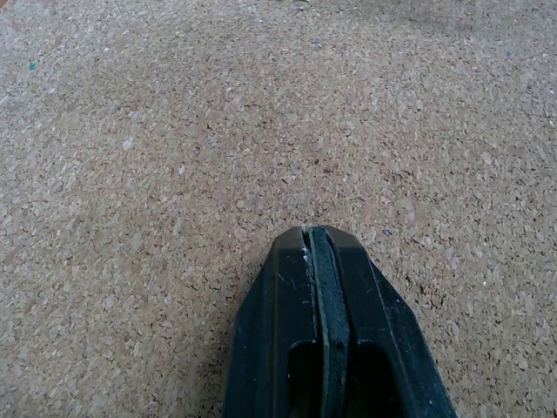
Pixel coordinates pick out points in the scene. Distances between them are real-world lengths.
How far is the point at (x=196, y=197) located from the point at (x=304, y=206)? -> Measured in 3D, the distance from the point at (x=196, y=197) to the point at (x=304, y=206) is 36 mm.
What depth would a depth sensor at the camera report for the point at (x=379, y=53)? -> The camera depth at the point at (x=379, y=53) is 143 mm.
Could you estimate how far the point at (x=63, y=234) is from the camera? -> The range from the camera to the point at (x=63, y=234) is 111 mm.
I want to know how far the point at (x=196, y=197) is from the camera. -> Looking through the camera, the point at (x=196, y=197) is about 116 mm away.
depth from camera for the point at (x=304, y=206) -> The camera's distance to the point at (x=304, y=206) comes out to 113 mm.
